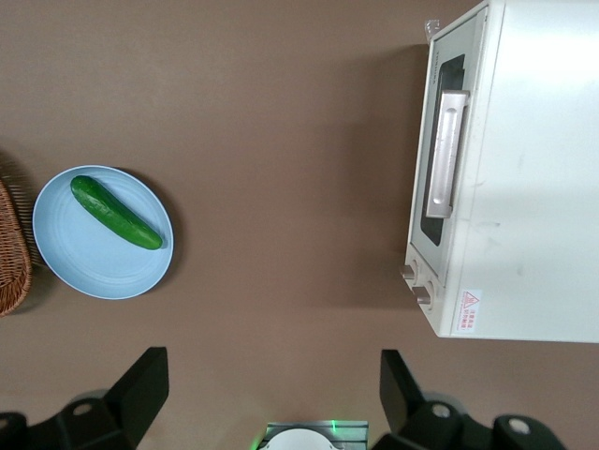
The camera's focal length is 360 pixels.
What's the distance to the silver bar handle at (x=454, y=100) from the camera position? Depth: 14.2 inches.
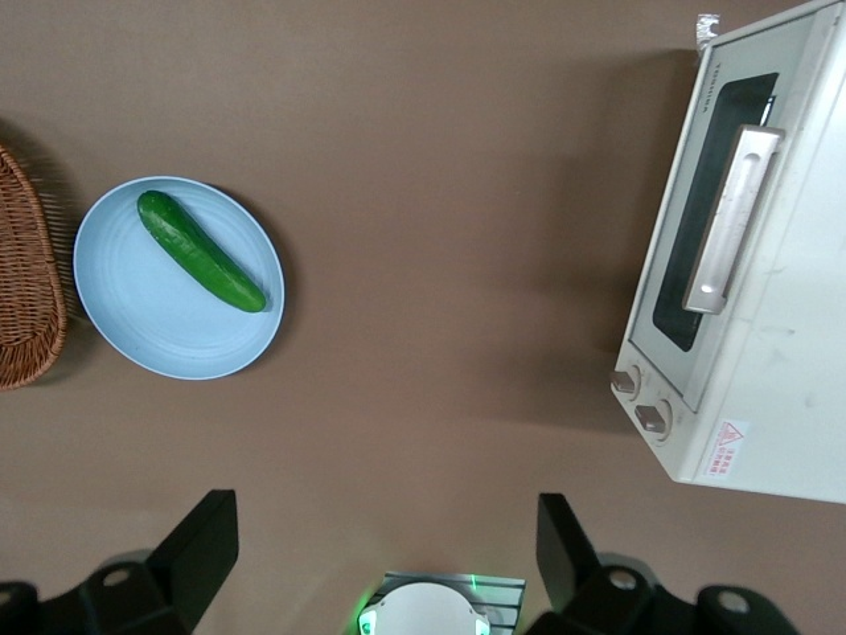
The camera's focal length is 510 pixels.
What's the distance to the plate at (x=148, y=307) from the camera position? Depth: 22.5 inches.
